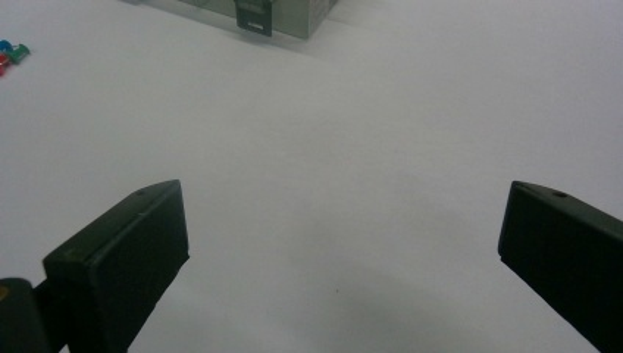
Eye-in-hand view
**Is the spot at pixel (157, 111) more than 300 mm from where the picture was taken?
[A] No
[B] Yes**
A

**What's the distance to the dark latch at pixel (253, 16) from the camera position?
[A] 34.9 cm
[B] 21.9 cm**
B

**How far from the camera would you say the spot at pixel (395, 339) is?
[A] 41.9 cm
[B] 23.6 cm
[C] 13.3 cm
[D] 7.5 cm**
C

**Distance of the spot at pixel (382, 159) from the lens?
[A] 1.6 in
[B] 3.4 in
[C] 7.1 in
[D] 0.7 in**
C

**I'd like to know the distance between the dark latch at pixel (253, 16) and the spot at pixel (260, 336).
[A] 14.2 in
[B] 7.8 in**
B

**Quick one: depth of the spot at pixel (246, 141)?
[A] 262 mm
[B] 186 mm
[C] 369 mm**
B

